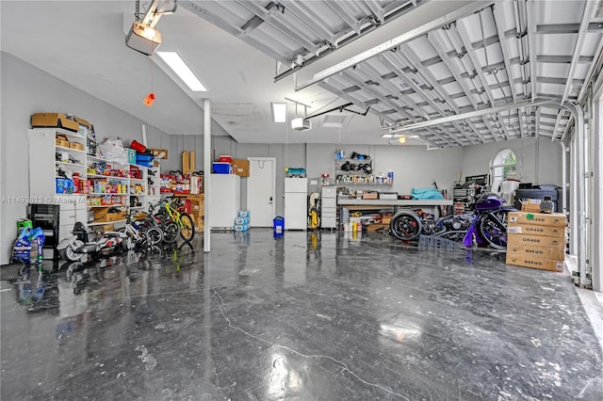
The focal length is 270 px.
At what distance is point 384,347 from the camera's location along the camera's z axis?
74.9 inches

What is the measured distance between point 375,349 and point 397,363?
182 mm

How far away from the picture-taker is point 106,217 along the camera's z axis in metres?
5.66

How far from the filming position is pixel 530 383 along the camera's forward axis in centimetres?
156

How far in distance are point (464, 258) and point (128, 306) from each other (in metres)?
4.98

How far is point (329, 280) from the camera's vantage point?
342 cm

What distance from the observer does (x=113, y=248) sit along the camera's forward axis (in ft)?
16.6

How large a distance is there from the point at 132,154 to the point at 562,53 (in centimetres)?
768

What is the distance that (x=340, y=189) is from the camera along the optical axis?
361 inches

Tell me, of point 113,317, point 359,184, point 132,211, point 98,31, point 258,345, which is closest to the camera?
point 258,345

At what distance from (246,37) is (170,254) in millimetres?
3884

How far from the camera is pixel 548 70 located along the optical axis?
2852 mm

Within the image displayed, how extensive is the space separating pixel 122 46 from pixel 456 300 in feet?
17.4

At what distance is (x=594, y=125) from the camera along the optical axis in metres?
3.11

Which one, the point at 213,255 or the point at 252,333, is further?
the point at 213,255

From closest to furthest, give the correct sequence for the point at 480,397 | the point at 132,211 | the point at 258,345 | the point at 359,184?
the point at 480,397 → the point at 258,345 → the point at 132,211 → the point at 359,184

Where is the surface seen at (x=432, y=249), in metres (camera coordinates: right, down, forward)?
(2.62, 0.99, 5.34)

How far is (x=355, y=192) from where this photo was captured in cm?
903

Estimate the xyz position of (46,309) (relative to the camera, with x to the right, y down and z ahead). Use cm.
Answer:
(-241, 103, 253)

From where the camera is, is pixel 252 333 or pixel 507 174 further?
pixel 507 174

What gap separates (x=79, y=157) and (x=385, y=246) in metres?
6.37

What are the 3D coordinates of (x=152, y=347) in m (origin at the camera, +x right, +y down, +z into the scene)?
(-1.05, 1.04, 1.89)

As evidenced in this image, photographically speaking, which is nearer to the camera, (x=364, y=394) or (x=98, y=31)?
(x=364, y=394)
